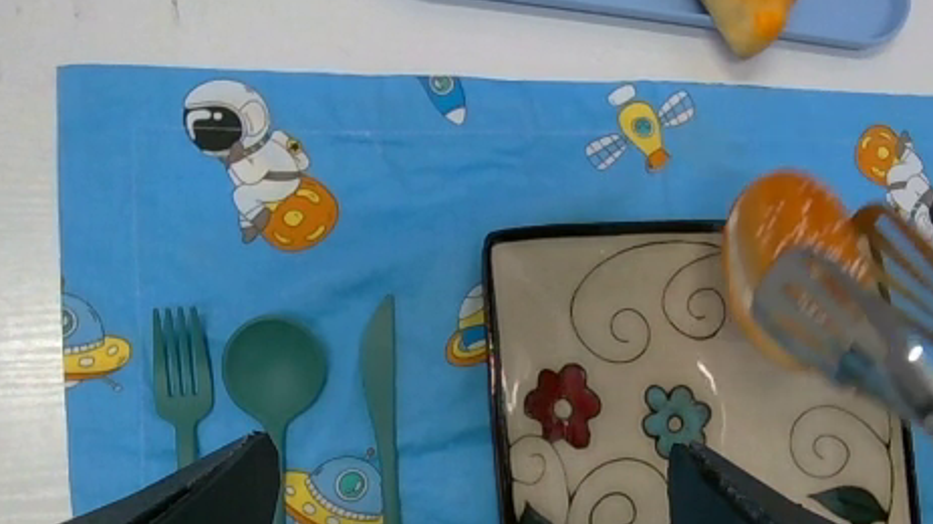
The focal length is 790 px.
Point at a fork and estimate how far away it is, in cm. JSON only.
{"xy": [184, 369], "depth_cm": 32.5}
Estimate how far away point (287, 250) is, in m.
0.34
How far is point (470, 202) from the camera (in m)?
0.36
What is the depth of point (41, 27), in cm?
32.9
